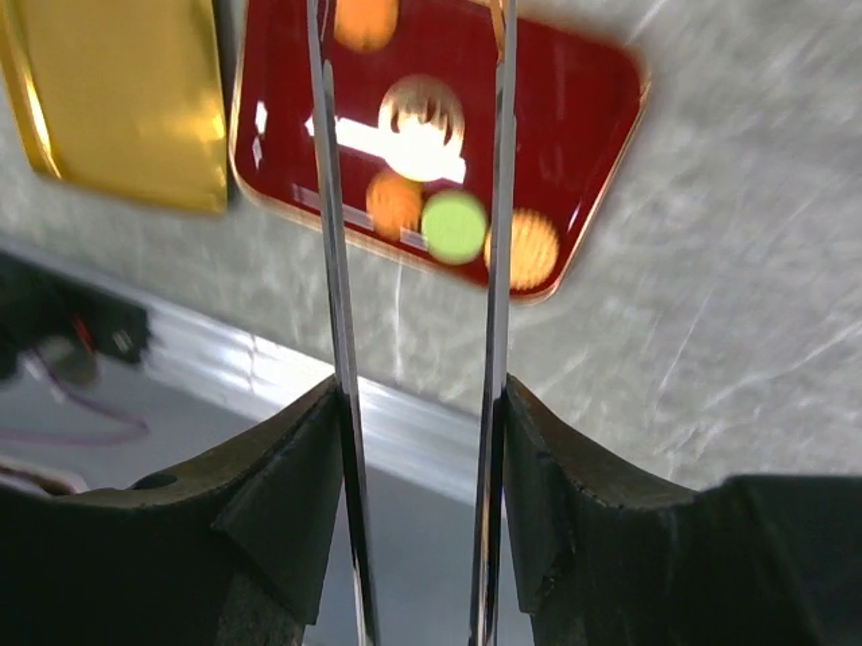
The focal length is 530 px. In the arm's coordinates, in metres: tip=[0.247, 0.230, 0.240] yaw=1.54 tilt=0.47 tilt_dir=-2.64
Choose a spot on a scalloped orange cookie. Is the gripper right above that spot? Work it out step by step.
Scalloped orange cookie: at (534, 236)
Spot straight below the gripper: (524, 195)
Error right in the picture ≈ 0.009 m
Error up in the picture ≈ -0.023 m
Picture right, in the arm's axes = (cos(yaw), sin(yaw)) = (cos(1.54), sin(1.54)) = (0.031, 1.000)
Picture up, in the arm's axes = (-sin(yaw), cos(yaw)) = (-1.000, 0.031)
Move = error right × picture right + error up × picture up = 0.009 × (0.031, 1.000) + (-0.023) × (-1.000, 0.031) = (0.023, 0.008) m
Target = tip + move = (0.247, 0.230) + (0.023, 0.008) = (0.270, 0.238) m
Distance to move = √(0.023² + 0.008²) = 0.024 m
Lined up (within 0.02 m)? 0.024 ≥ 0.02, so no
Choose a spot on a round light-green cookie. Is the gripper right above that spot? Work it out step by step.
Round light-green cookie: at (453, 216)
Spot straight below the gripper: (524, 195)
Error right in the picture ≈ -0.045 m
Error up in the picture ≈ -0.013 m
Picture right, in the arm's axes = (cos(yaw), sin(yaw)) = (cos(1.54), sin(1.54)) = (0.031, 1.000)
Picture up, in the arm's axes = (-sin(yaw), cos(yaw)) = (-1.000, 0.031)
Move = error right × picture right + error up × picture up = -0.045 × (0.031, 1.000) + (-0.013) × (-1.000, 0.031) = (0.012, -0.045) m
Target = tip + move = (0.247, 0.230) + (0.012, -0.045) = (0.259, 0.185) m
Distance to move = √(0.012² + (-0.045)²) = 0.047 m
Lined up (within 0.02 m)? 0.047 ≥ 0.02, so no
